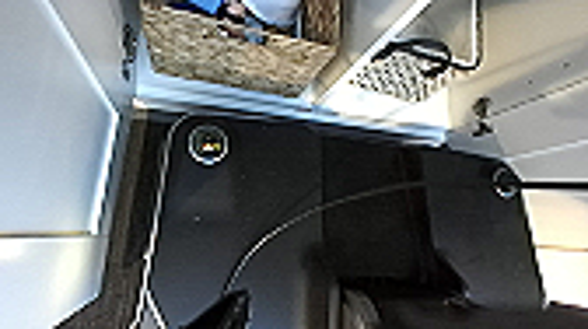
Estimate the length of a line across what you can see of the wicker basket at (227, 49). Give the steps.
Real size ≈ 31.1 cm
Edges: (152, 49), (334, 49)
Size in the image = 334 − 152 = 182 px
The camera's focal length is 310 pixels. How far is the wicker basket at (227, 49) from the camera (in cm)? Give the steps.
Distance = focal length × real size ÷ size in the image = 310 × 31.1 ÷ 182 = 53.0 cm
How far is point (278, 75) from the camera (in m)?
0.606
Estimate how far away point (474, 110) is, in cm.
77.7
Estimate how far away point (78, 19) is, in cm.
33.8
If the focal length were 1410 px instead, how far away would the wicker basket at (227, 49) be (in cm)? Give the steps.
Distance = focal length × real size ÷ size in the image = 1410 × 31.1 ÷ 182 = 240.9 cm
